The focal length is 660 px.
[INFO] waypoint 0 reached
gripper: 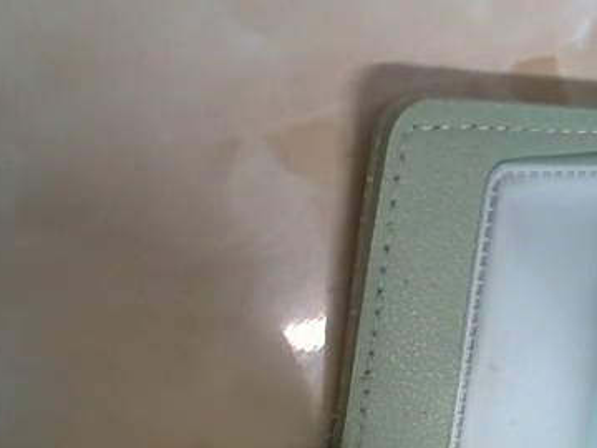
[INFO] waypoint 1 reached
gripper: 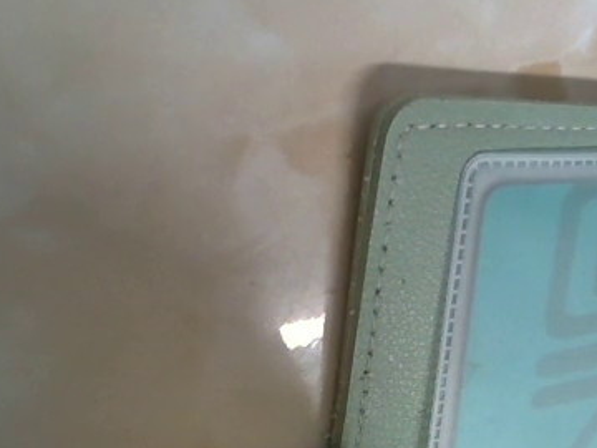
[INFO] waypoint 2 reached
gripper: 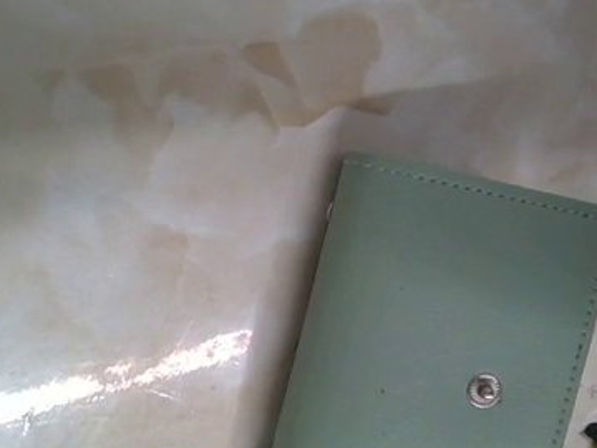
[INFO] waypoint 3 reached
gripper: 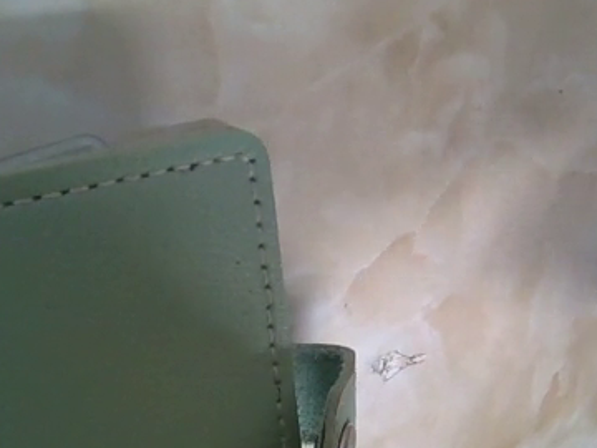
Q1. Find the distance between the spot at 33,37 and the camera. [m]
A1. 0.086

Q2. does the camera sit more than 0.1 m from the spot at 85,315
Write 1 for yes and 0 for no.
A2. 0

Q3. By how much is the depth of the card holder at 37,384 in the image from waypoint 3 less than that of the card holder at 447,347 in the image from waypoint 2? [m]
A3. 0.089

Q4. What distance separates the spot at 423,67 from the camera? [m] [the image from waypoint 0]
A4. 0.083

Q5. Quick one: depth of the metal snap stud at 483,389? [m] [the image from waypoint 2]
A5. 0.164

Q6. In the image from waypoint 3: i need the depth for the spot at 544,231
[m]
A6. 0.167

